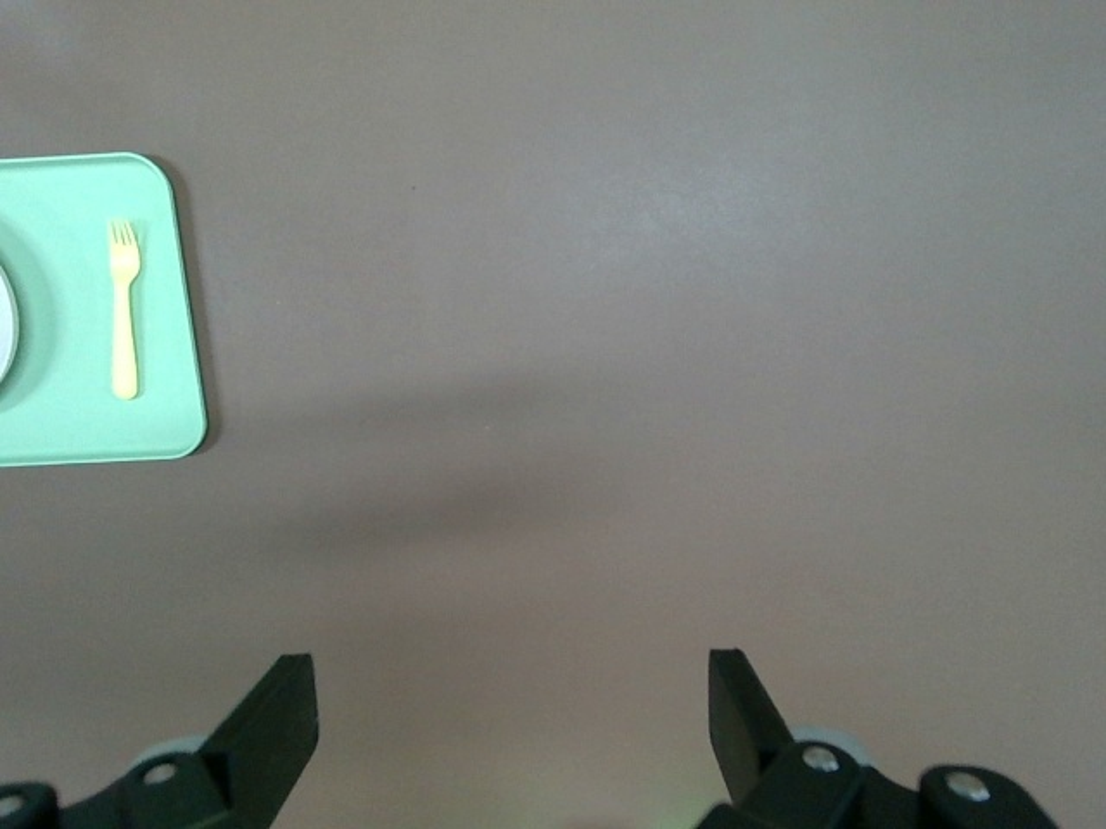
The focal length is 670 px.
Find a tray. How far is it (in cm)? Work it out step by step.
Pixel: (63, 415)
Edges: (90, 155), (103, 459)
Apparent size = √((103 − 90)² + (459 − 155)²) = 304 px
Physical size ≈ 26.8 cm
Distance from the camera = focal length × physical size ÷ apparent size = 670 × 26.8 ÷ 304 = 59.1 cm
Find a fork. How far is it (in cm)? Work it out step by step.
Pixel: (125, 258)
Edges: (125, 220), (125, 399)
Apparent size = 399 − 220 = 179 px
Physical size ≈ 15.8 cm
Distance from the camera = focal length × physical size ÷ apparent size = 670 × 15.8 ÷ 179 = 59.1 cm
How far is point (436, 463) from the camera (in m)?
0.613
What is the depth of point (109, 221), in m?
0.576
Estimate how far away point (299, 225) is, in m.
0.576
